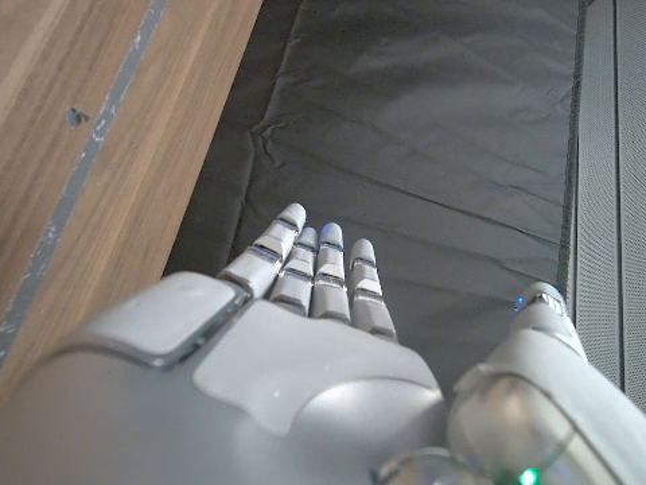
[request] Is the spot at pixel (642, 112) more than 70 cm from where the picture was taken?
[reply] yes
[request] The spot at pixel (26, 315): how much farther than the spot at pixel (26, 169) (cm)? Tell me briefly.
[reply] Approximately 3.3 cm.
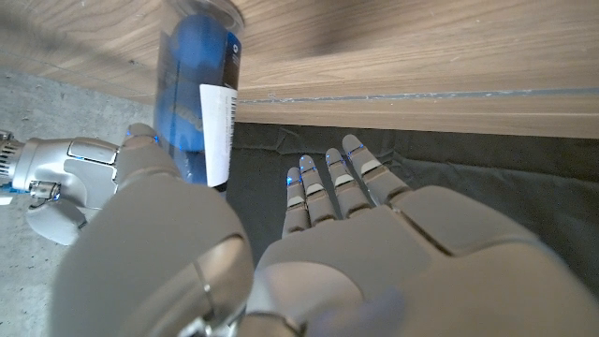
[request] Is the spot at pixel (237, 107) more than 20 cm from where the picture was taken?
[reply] yes
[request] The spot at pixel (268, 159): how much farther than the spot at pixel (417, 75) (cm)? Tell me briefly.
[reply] Approximately 55.1 cm.
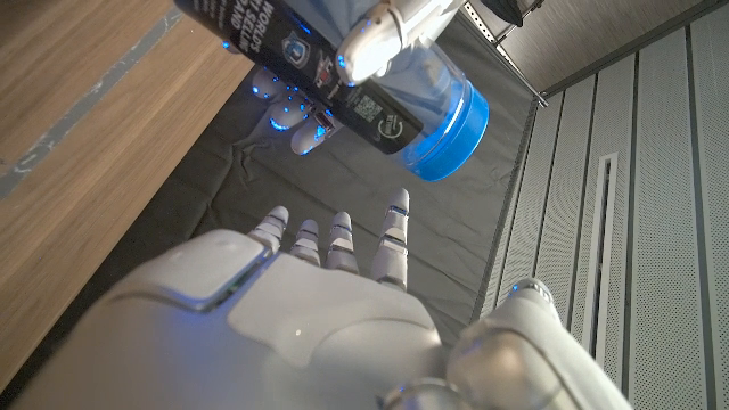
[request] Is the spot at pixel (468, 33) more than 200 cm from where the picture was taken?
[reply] no
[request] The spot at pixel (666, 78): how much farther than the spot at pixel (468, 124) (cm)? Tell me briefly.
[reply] Approximately 114.1 cm.
